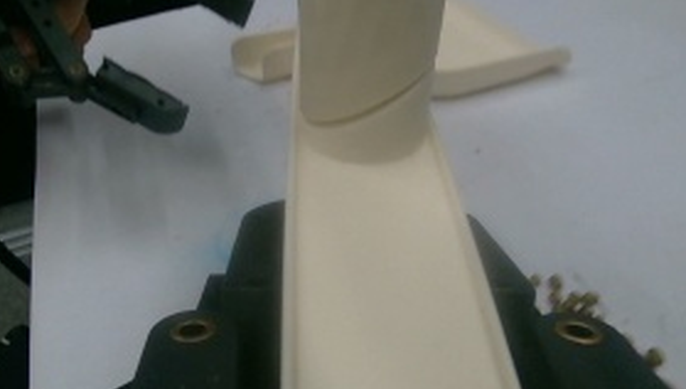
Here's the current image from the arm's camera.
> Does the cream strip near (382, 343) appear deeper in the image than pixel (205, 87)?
No.
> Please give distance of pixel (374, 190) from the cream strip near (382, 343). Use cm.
Somewhere around 3.0 cm.
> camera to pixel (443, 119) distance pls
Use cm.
30.4 cm, roughly.
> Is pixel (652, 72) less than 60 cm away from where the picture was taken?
Yes.
